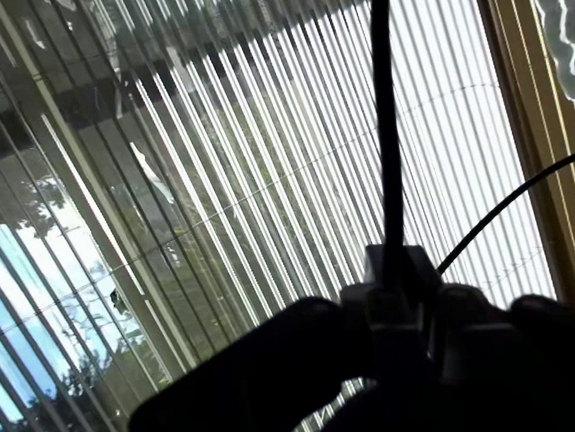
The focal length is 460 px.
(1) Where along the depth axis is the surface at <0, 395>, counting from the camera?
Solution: About 58.5cm.
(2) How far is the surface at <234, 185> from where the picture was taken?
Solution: 64.9cm or so.
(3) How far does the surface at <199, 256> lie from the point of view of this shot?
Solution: 64.6cm, roughly.
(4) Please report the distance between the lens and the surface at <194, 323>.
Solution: Its depth is about 65.5cm.
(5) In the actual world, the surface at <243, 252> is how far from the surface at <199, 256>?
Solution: Just about 6.2cm.
